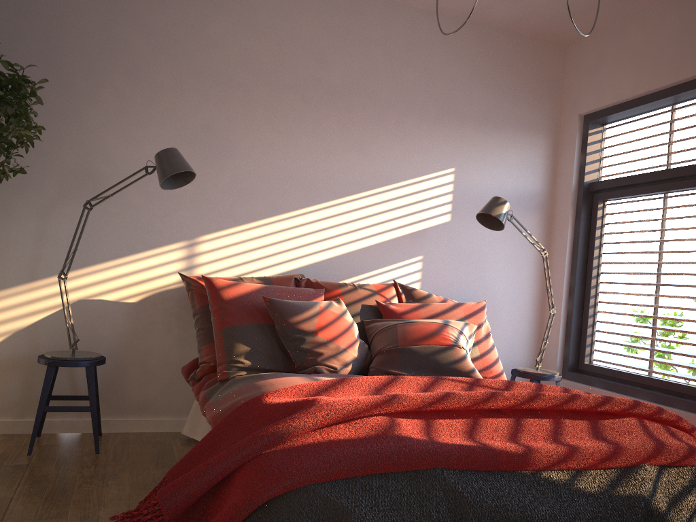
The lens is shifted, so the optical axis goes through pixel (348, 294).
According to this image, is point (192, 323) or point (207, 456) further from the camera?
point (192, 323)

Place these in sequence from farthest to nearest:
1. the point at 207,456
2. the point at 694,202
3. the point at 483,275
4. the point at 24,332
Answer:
the point at 483,275, the point at 694,202, the point at 24,332, the point at 207,456

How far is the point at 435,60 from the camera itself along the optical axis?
13.7 ft

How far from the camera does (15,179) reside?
132 inches

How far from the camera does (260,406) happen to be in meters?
2.18

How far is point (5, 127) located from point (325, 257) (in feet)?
6.47

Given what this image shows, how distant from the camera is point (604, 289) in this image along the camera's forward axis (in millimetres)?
4276

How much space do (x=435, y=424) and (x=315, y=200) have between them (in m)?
2.23

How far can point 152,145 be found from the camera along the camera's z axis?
3582 millimetres

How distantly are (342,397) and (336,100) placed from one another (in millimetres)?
2399

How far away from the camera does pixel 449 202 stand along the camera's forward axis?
14.0 feet

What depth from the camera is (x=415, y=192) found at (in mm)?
4185

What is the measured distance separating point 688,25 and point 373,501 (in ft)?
11.4

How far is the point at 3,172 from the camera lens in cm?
288

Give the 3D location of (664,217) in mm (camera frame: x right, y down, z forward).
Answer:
(2018, -486, 3838)

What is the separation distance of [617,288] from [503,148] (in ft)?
4.21

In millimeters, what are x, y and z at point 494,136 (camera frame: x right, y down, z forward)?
(1066, -1149, 4380)

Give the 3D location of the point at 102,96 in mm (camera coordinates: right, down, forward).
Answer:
(-1415, -1143, 3477)

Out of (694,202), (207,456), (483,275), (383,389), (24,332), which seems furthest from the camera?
(483,275)

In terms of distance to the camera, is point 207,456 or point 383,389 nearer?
point 207,456

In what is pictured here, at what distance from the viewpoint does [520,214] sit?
14.7ft

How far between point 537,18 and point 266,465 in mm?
3723

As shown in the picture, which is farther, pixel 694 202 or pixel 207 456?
pixel 694 202
